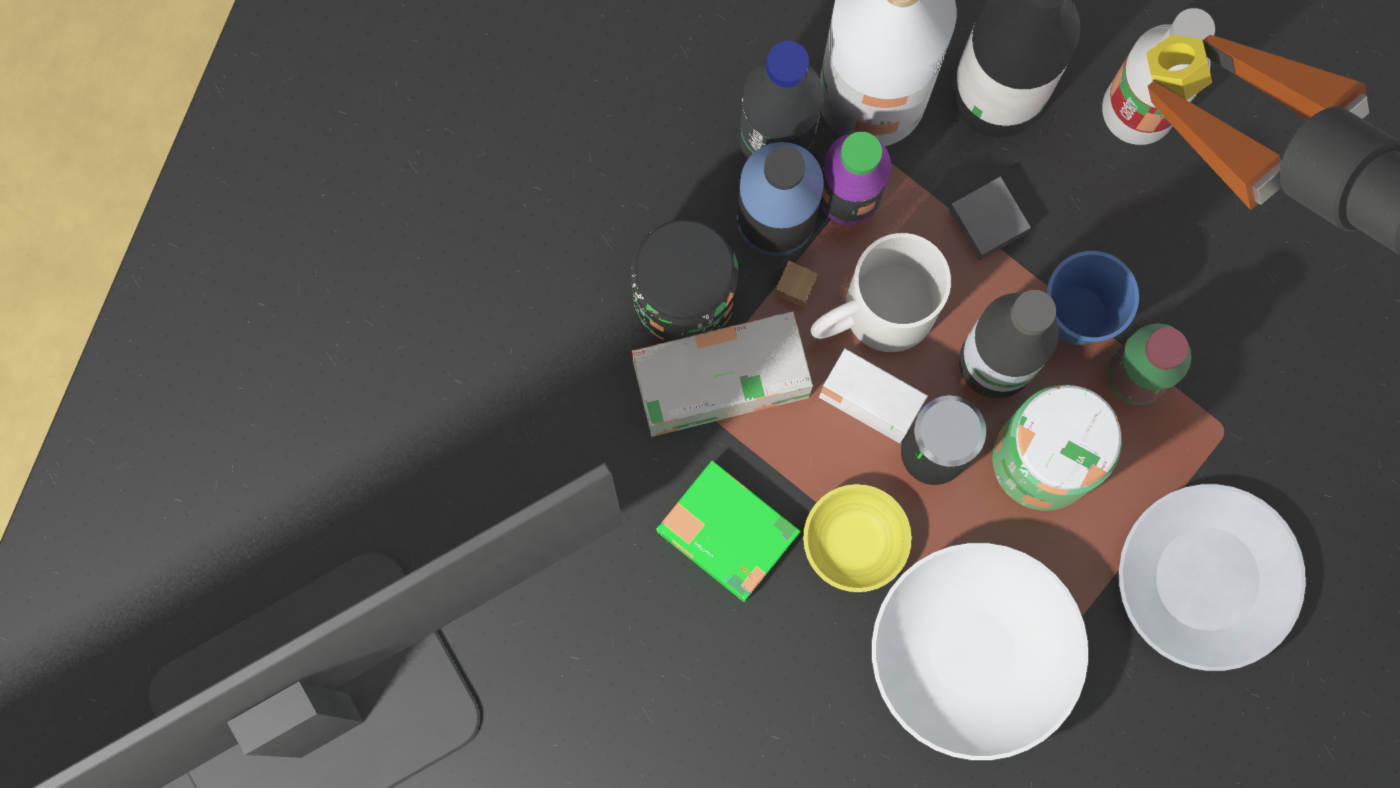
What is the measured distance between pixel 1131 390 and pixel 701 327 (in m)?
0.336

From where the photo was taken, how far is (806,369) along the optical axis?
204.5cm

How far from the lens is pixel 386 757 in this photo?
2060 mm

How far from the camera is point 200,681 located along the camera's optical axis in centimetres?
206.7

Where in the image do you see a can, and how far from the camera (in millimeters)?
(943, 440), 1972 millimeters

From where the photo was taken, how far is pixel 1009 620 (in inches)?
81.97

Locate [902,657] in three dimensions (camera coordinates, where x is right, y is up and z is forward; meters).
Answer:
(0.157, -0.204, 2.068)

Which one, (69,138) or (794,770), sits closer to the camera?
(794,770)

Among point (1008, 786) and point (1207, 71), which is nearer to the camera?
point (1207, 71)

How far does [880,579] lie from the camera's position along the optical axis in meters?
2.071

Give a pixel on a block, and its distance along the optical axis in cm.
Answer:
(989, 218), 210.7 cm

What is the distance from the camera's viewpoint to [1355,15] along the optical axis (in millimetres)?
2159

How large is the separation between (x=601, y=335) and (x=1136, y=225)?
1.431ft

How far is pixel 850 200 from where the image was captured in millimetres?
2042

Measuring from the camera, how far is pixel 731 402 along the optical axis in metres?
2.041

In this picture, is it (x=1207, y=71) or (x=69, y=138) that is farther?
(x=69, y=138)

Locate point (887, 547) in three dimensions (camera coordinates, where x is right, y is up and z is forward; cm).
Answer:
(14.7, -12.0, 208.8)

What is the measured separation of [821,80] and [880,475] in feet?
1.029

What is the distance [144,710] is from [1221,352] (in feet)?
2.924
